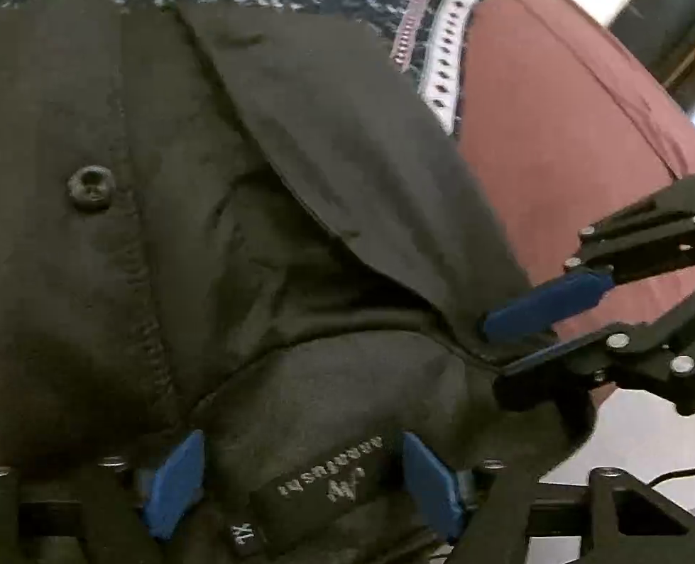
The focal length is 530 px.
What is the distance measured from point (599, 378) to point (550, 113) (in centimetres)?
30.7

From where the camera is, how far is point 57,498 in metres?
0.08

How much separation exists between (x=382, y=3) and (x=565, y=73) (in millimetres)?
206

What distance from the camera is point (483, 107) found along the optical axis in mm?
353

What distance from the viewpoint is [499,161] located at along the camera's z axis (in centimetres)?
32.4

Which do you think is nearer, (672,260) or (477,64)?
(672,260)

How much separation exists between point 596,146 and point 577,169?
2.52 inches

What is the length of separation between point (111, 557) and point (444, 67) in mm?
376

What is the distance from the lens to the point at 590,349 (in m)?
0.16

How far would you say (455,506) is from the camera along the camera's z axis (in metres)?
0.09

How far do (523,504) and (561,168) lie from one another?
0.33m

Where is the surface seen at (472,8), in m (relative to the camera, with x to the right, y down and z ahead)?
(0.126, -0.268, 0.458)

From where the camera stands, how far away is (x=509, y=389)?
0.18 meters

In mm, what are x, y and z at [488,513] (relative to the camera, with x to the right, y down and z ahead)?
(24, 37, 78)

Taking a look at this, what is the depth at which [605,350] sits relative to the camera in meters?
0.16

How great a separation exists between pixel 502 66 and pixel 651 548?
42.2 centimetres

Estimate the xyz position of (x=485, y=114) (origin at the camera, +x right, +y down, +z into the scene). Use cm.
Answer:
(9.8, -11.8, 35.0)

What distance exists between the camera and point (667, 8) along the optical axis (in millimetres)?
1193

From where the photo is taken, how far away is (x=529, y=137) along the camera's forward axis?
36.0cm
